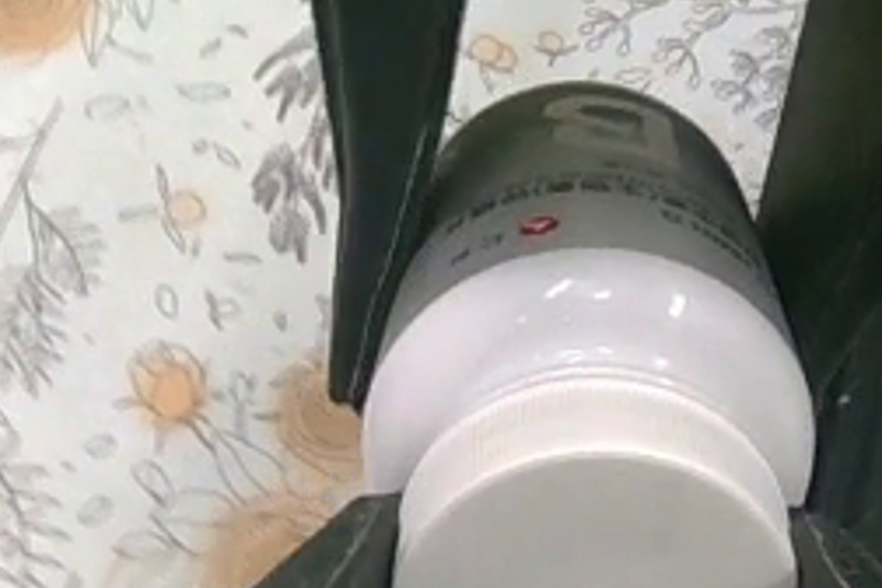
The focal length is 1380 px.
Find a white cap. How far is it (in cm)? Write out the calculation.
Location: (593, 551)
Endpoints: (397, 575), (792, 575)
Apparent size = 792 - 397 = 395 px
Physical size: about 3.7 cm
Depth = focal length * physical size / apparent size = 1380 * 3.7 / 395 = 12.9 cm
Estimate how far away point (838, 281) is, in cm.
17.0
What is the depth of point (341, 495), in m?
0.330
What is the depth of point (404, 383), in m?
0.144
